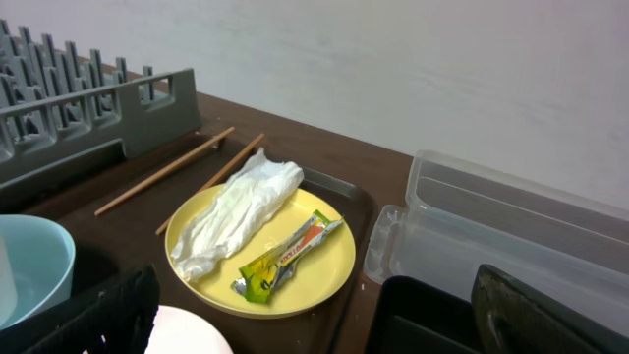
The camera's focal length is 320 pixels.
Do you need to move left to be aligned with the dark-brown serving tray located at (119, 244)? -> yes
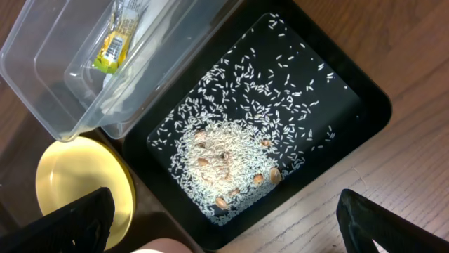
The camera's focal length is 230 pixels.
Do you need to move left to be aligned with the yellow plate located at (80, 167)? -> yes
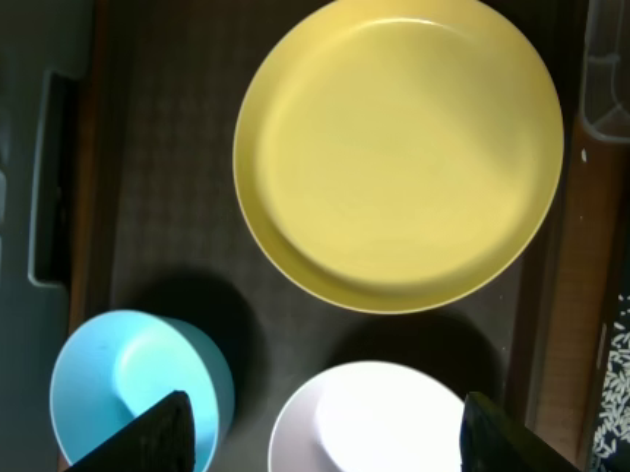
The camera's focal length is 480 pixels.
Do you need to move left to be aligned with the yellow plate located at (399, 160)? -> no
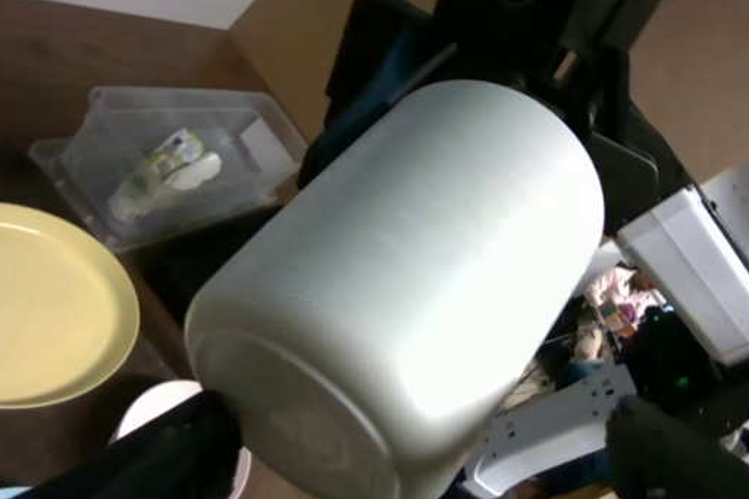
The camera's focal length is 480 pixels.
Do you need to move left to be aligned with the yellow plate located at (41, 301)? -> yes
